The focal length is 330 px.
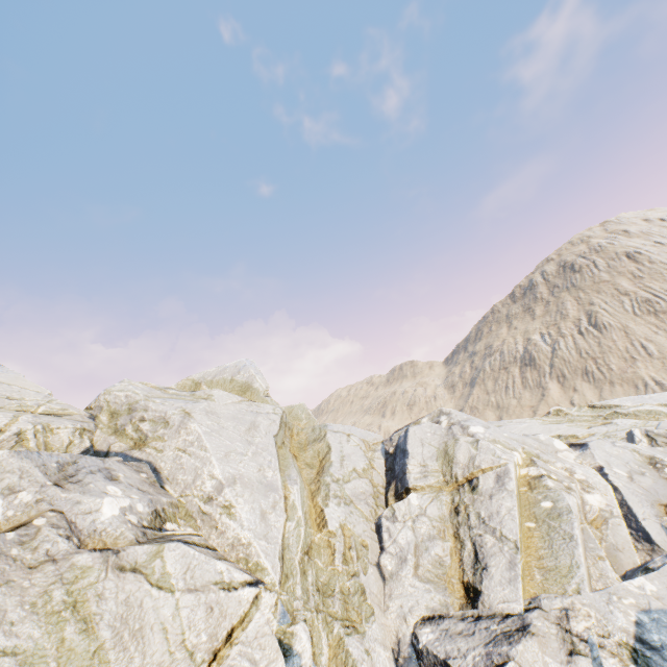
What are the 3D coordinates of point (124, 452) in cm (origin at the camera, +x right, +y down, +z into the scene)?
(-691, 394, 1102)

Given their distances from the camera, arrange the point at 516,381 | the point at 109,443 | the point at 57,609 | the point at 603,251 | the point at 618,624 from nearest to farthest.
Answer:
the point at 57,609 < the point at 618,624 < the point at 109,443 < the point at 516,381 < the point at 603,251

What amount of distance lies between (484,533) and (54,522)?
10965mm

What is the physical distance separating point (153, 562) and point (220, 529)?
1.72 meters

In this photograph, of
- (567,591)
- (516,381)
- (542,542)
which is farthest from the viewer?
(516,381)

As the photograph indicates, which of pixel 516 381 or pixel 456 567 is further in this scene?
pixel 516 381

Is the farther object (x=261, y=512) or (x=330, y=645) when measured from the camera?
(x=261, y=512)

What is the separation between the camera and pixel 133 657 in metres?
6.29

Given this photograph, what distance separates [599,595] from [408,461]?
633cm

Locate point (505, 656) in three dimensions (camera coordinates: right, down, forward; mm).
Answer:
(3610, 6751, 6980)

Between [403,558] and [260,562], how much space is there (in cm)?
442

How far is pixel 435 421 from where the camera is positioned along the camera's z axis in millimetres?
15172

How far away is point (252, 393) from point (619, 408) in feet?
85.7

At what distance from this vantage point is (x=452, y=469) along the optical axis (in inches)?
479

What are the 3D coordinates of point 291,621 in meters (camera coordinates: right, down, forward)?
(-0.97, 6.61, 7.65)

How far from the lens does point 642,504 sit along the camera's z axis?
439 inches

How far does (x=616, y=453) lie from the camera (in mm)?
13648

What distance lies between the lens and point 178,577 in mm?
7445

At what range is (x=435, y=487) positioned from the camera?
11961mm

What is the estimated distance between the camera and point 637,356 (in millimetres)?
53250

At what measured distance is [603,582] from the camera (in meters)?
8.53

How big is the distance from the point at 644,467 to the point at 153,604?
1719cm

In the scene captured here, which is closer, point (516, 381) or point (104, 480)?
point (104, 480)
